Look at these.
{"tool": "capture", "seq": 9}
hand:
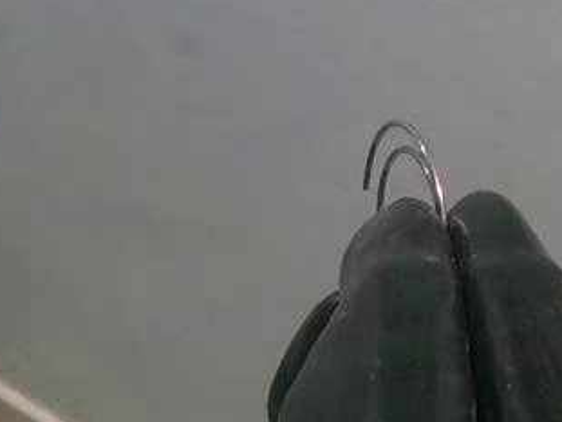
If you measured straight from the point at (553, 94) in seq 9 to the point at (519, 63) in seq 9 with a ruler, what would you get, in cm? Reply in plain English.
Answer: Measured in 3D, the distance from the point at (553, 94) in seq 9 to the point at (519, 63) in seq 9 is 3.4 cm.
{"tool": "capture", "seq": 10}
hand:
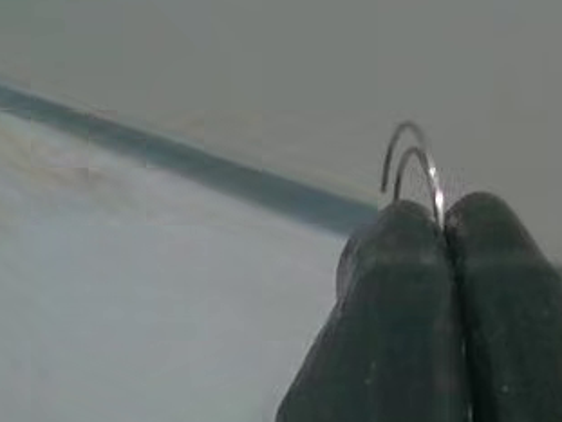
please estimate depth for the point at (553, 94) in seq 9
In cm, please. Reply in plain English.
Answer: The distance between the lens and the point at (553, 94) in seq 9 is 51.2 cm.
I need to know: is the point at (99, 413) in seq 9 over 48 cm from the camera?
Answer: yes
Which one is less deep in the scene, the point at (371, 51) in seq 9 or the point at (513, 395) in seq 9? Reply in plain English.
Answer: Of the point at (371, 51) in seq 9 and the point at (513, 395) in seq 9, the shallower in depth is the point at (513, 395) in seq 9.
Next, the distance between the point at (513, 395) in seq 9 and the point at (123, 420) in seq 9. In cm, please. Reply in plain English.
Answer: The distance of the point at (513, 395) in seq 9 from the point at (123, 420) in seq 9 is about 95.3 cm.
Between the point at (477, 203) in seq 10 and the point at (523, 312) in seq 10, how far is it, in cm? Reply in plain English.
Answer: A string stretched from the point at (523, 312) in seq 10 to the point at (477, 203) in seq 10 would measure 2.8 cm.
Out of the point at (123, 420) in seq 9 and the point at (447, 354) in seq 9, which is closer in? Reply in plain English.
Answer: Looking at the point at (123, 420) in seq 9 and the point at (447, 354) in seq 9, the camera sits closer to the point at (447, 354) in seq 9.
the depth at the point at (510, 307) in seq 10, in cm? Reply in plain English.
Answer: The scene depth at the point at (510, 307) in seq 10 is 6.6 cm.
